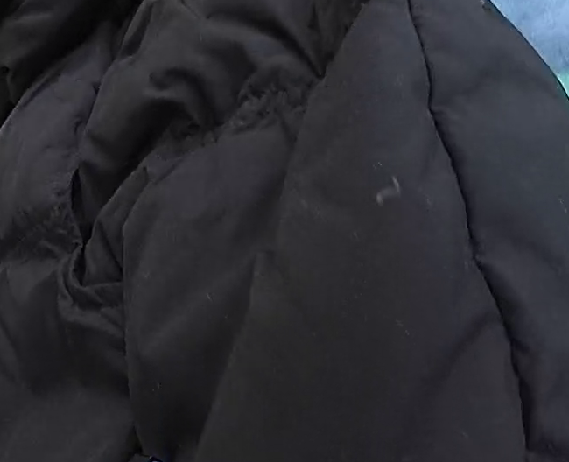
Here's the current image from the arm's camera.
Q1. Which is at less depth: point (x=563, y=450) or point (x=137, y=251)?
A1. point (x=563, y=450)

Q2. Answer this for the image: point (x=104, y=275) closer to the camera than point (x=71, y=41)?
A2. yes

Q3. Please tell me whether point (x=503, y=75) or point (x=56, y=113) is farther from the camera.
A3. point (x=56, y=113)

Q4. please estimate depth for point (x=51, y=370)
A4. around 17.0 cm

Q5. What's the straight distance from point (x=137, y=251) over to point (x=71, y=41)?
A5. around 18.0 cm

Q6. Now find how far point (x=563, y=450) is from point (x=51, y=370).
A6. around 16.2 cm

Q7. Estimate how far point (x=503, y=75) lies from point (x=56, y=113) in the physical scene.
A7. around 18.3 cm

